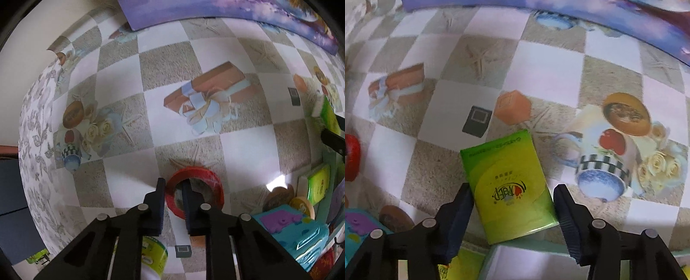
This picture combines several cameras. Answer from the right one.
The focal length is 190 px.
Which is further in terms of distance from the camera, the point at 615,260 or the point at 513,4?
the point at 513,4

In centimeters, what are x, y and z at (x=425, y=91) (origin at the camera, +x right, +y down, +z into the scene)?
(-9.3, -5.0, 16.8)

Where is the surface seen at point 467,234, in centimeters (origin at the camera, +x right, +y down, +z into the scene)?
(-4.1, 7.9, 13.7)

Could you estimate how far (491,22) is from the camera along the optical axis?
18.2 centimetres

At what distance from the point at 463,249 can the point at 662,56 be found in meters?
0.287

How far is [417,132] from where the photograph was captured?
16.0cm

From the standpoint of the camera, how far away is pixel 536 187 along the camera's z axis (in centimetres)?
10.8

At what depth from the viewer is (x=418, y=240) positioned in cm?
6.1

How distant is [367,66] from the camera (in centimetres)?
19.0

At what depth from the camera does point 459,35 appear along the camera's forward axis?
182 mm

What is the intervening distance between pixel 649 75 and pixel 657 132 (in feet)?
0.210

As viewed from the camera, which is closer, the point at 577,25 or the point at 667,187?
the point at 667,187

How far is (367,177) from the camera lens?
154 millimetres

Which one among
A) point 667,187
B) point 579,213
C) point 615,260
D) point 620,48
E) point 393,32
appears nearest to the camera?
point 615,260

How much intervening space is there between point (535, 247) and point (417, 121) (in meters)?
0.150

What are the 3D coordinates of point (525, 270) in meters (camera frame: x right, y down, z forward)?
(0.007, 0.105, 0.123)

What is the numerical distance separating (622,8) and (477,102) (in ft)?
0.616

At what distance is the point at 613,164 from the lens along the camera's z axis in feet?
0.460

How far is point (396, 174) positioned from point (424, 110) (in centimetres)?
7.0

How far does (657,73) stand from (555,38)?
0.402ft

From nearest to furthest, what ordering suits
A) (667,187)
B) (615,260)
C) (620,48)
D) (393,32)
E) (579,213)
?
(615,260) → (579,213) → (667,187) → (620,48) → (393,32)

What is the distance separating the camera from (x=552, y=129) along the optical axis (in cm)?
15.0
